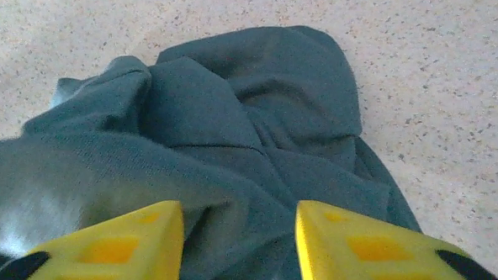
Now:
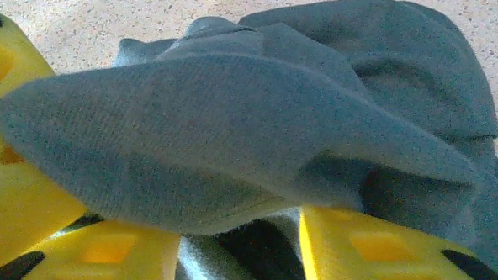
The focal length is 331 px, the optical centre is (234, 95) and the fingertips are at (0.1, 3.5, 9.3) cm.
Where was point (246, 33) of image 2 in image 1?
[133, 74]
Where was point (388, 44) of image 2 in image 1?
[276, 67]
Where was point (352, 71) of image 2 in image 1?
[233, 96]
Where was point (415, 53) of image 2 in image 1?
[295, 73]
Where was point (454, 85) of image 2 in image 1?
[323, 97]
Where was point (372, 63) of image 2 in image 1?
[262, 84]
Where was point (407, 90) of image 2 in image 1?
[288, 104]
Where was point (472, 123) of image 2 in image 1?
[337, 126]
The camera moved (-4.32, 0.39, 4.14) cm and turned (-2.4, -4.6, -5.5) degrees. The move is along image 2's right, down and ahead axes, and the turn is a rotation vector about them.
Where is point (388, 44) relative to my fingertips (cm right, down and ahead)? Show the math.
In image 1: (276, 67)
Lens distortion: small
With the camera's turn undone = (276, 67) rotated by (2.4, 4.6, 5.5) degrees = (307, 58)
Parallax in x = 307 - 388 = -81 px
Pixels from centre = 307 - 234 = 73 px
Depth = (focal length * move right - pixels from centre * move ahead) / parallax = (331 * (-4.32) - 73 * 4.14) / (-81) = (-1429.92 - 302.22) / (-81) = -1732.14 / (-81) = 21.4 cm
Right of the camera = (x - centre x) * depth / focal length = (388 - 234) * 21.4 / 331 = 10.0 cm
Down from the camera = (y - centre y) * depth / focal length = (44 - 95) * 21.4 / 331 = -3.3 cm
From the fingertips = (right, down, depth) - fingertips = (10.0, -3.3, 21.4) - (0.1, 3.5, 9.3) = (9.9, -6.8, 12.1) cm
Between the fingers? no
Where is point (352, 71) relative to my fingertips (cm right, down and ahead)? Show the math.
In image 1: (233, 96)
Lens distortion: small
With the camera's turn undone = (233, 96) rotated by (2.4, 4.6, 5.5) degrees = (260, 83)
Parallax in x = 260 - 352 = -92 px
Pixels from centre = 260 - 234 = 26 px
Depth = (focal length * move right - pixels from centre * move ahead) / parallax = (331 * (-4.32) - 26 * 4.14) / (-92) = (-1429.92 - 107.64) / (-92) = -1537.56 / (-92) = 16.7 cm
Right of the camera = (x - centre x) * depth / focal length = (352 - 234) * 16.7 / 331 = 6.0 cm
Down from the camera = (y - centre y) * depth / focal length = (71 - 95) * 16.7 / 331 = -1.2 cm
From the fingertips = (right, down, depth) - fingertips = (6.0, -1.2, 16.7) - (0.1, 3.5, 9.3) = (5.9, -4.7, 7.4) cm
Between the fingers? no
